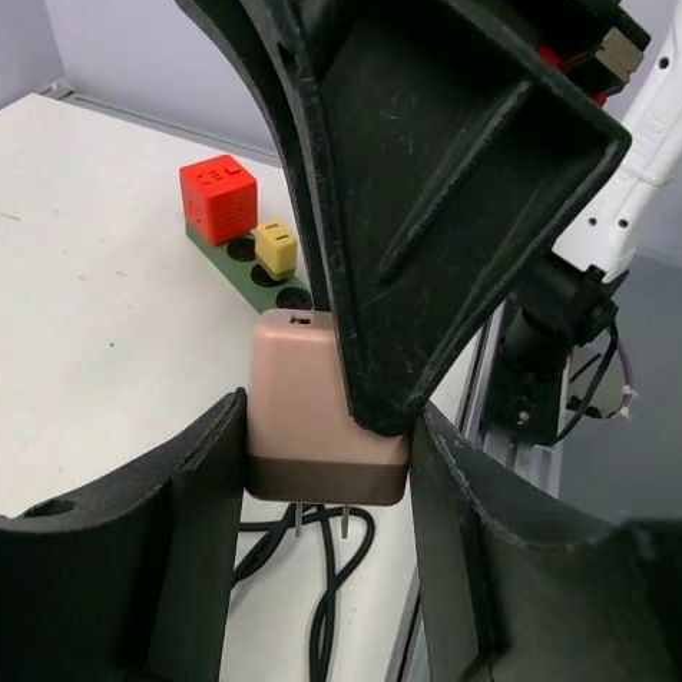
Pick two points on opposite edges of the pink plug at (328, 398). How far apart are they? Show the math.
True size ≈ 4.5 cm
Endpoints: (328, 313), (328, 503)
Apparent size = 503 - 313 = 190 px
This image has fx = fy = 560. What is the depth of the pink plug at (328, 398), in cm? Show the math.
Depth = focal length × true size / apparent size = 560 × 4.5 / 190 = 13.3 cm
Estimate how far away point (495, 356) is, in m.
0.557
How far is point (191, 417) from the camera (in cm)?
48.0
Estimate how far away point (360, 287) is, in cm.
11.5
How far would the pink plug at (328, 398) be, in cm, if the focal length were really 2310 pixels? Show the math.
Depth = focal length × true size / apparent size = 2310 × 4.5 / 190 = 54.7 cm
